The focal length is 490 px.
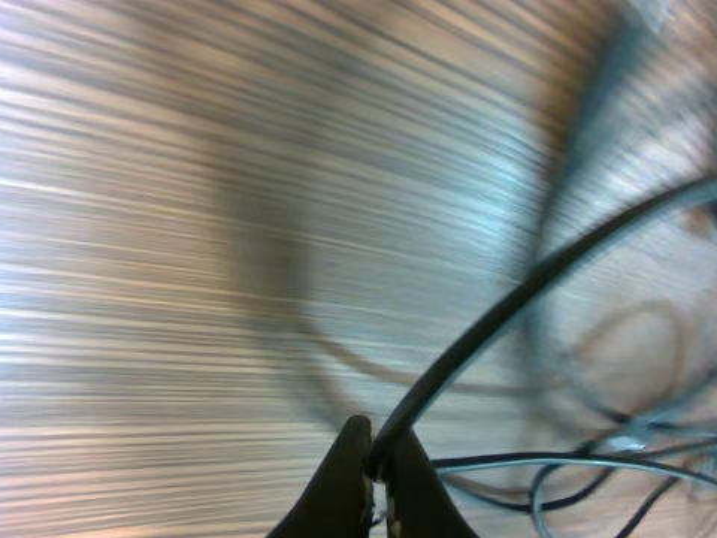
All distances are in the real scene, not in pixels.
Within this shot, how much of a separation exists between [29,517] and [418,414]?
0.09 metres

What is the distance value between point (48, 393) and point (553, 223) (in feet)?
0.39

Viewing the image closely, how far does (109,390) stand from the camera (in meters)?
0.10

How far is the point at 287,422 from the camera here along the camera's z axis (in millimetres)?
121

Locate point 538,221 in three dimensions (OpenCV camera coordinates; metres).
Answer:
(0.046, -0.012, 0.120)

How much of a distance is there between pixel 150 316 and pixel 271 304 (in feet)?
0.08

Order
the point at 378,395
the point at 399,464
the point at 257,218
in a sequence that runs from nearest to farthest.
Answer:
the point at 399,464, the point at 257,218, the point at 378,395

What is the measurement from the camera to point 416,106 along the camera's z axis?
9.5cm

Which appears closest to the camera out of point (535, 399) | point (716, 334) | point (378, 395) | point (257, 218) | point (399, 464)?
point (399, 464)

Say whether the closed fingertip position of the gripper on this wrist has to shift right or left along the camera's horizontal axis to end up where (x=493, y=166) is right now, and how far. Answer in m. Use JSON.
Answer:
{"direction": "right", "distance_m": 0.026}

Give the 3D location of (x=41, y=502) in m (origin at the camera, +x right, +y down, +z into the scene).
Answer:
(-0.068, 0.050, 0.106)

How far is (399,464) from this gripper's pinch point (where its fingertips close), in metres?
0.02

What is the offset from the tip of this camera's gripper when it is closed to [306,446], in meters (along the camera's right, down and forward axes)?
(-0.017, 0.012, 0.033)

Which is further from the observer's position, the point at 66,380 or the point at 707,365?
the point at 707,365

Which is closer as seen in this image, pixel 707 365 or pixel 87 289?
pixel 87 289

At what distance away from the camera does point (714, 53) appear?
0.380 feet

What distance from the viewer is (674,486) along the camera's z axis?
0.800 ft

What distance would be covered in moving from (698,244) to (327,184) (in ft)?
0.42

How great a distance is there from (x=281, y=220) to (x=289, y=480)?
76 millimetres

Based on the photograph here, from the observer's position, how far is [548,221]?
0.12 metres

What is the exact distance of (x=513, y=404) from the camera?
153 millimetres

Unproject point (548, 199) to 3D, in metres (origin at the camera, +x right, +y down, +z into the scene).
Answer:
(0.047, -0.017, 0.118)

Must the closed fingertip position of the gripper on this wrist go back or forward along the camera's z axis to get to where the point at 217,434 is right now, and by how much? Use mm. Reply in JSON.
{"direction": "forward", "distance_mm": 20}

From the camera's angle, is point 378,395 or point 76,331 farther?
point 378,395

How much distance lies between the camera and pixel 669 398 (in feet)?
0.63

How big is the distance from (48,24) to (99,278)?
0.04m

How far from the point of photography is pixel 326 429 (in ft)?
0.42
